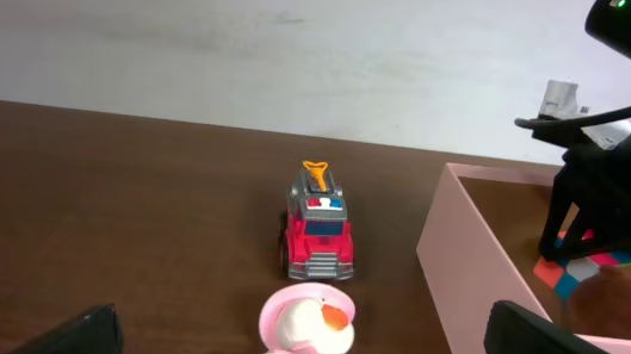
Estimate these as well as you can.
Please estimate how far the toy truck at [317, 241] lies ahead of the gripper tips along its pointing axis. Answer: 19.6 cm
how far do I still have to push forward to be even with the pale toy at [309, 310] Answer: 12.0 cm
Compute the depth of the multicolour cube at [563, 273] in camera coordinates. Answer: 33.3 cm
How far does the toy truck at [317, 241] sit to either side of the jaws? Answer: right by 1.0 cm
Left or right of the claw is the multicolour cube at [563, 273]? Answer: right
Need the left-right offset of the pale toy at [309, 310] wrt the fingertips. Answer: right by 0.3 cm
